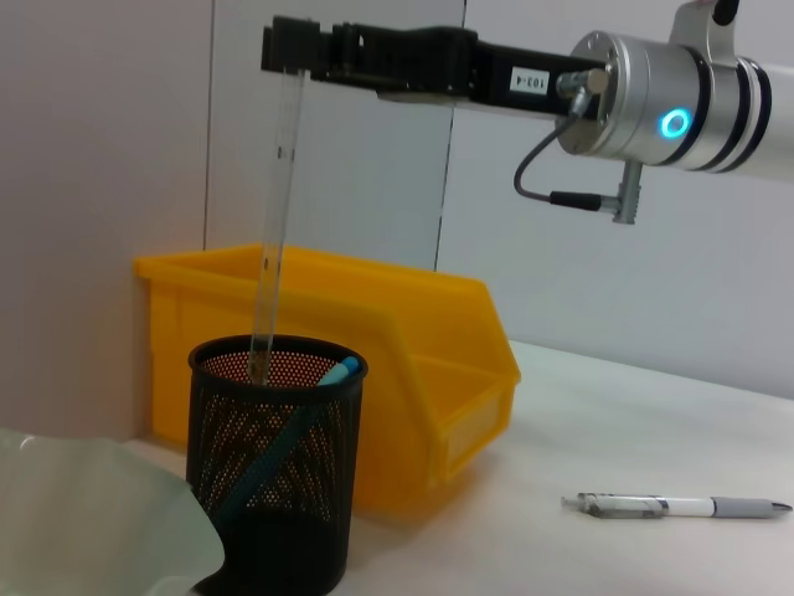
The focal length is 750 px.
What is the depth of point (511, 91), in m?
0.365
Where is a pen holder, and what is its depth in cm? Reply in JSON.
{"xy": [271, 447], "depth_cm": 32.1}
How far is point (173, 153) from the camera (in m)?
0.487
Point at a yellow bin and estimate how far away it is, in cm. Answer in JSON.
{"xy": [426, 328], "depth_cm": 52.7}
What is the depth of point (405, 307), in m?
0.532
